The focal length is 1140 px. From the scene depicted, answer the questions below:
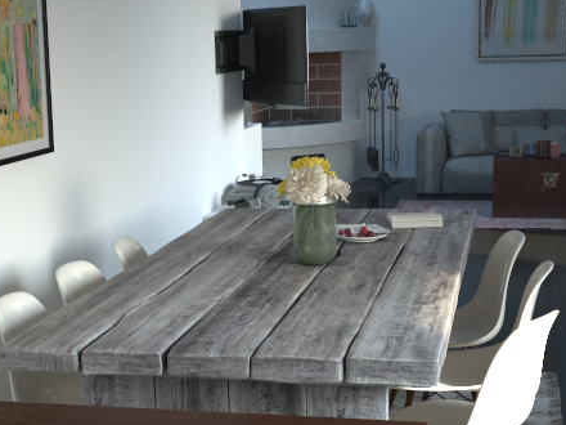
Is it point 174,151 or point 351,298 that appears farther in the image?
point 174,151

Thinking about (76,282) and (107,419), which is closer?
(107,419)

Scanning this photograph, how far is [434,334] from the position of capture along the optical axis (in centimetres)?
298

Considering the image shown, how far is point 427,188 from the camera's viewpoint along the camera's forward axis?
36.2 feet

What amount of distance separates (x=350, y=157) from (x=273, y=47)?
481 cm

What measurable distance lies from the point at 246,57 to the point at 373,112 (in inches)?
193

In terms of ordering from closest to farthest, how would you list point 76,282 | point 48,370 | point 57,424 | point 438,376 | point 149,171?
1. point 57,424
2. point 438,376
3. point 48,370
4. point 76,282
5. point 149,171

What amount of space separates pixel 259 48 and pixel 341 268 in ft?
12.9

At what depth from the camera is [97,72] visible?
16.5ft

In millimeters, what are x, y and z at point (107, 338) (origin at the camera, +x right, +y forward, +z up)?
(-465, 3001, -332)

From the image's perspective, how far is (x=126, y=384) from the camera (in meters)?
3.10

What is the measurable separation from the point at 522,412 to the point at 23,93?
2179mm

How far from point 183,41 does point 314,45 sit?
5.04 m

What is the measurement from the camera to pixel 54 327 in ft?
10.2

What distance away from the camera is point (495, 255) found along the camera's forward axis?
4.44 meters

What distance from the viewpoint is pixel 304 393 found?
9.84 feet

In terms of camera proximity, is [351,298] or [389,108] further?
[389,108]

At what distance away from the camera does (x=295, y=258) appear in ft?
13.2

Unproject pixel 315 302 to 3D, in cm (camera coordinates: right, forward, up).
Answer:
(10, 336, -26)

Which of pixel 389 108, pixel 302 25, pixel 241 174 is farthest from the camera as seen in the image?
pixel 389 108

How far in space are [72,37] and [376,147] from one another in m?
7.84

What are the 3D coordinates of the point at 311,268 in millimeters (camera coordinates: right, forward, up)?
(97, 3846, -189)

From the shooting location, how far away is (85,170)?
491 cm
